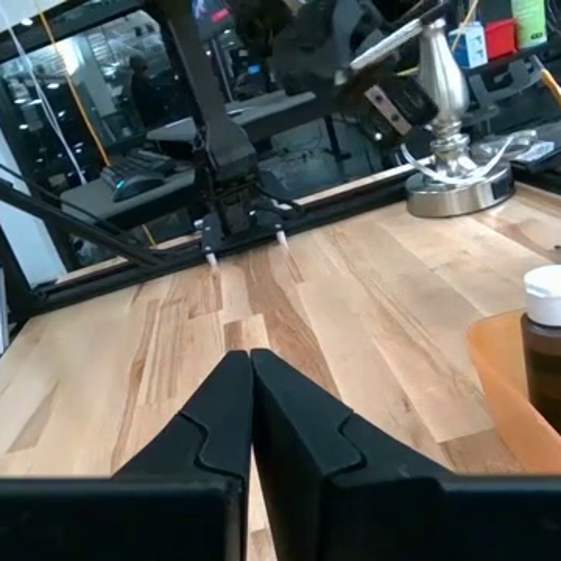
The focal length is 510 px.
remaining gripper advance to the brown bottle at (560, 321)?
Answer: Approximately 5.1 in.
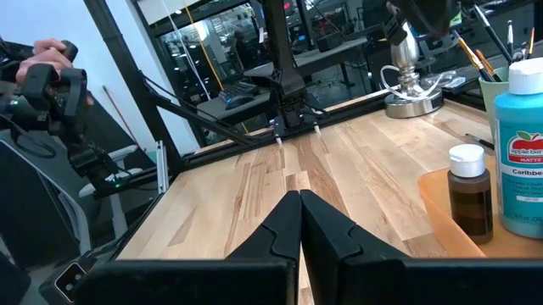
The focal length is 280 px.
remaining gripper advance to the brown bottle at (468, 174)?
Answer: Approximately 5.1 in.
